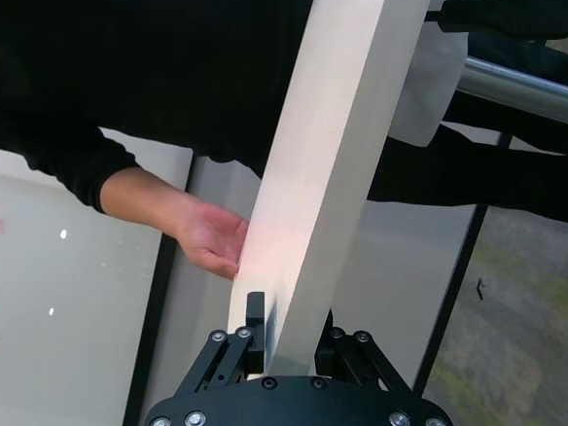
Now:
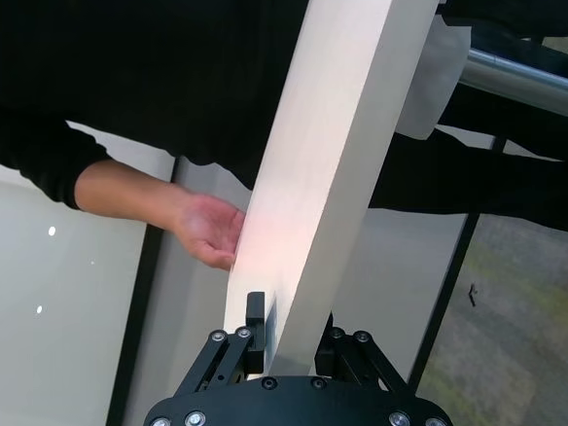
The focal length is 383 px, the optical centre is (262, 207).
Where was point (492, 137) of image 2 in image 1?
[498, 133]
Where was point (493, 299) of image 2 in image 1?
[500, 291]
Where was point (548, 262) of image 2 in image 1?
[553, 254]
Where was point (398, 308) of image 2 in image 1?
[407, 303]
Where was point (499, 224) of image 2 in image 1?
[505, 219]
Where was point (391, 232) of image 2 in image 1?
[400, 229]
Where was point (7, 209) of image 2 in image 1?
[32, 207]
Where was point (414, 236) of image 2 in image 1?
[423, 232]
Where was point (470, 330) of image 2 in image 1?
[478, 322]
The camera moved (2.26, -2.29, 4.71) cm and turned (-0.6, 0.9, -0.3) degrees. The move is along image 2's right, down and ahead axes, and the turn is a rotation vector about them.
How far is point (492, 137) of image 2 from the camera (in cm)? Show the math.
Match in image 1: (498, 133)
Lens distortion: small
Without the rotation = (498, 133) rotated by (0.6, -0.9, 0.3) degrees = (491, 131)
Parallax in y = 131 − 137 = -6 px, too small to triangulate
Depth ≈ 123.7 cm
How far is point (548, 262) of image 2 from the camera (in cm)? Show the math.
Match in image 1: (553, 254)
Lens distortion: small
Without the rotation = (553, 254) rotated by (0.6, -0.9, 0.3) degrees = (543, 251)
Parallax in y = 251 − 262 = -11 px
Pixels from centre = 251 − 207 = 44 px
Depth = (focal length × move down − pixels from centre × move ahead) / parallax = (383 × (-2.29) − 44 × 4.71) / (-11) = (-877.07 − 207.24) / (-11) = -1084.31 / (-11) = 98.6 cm
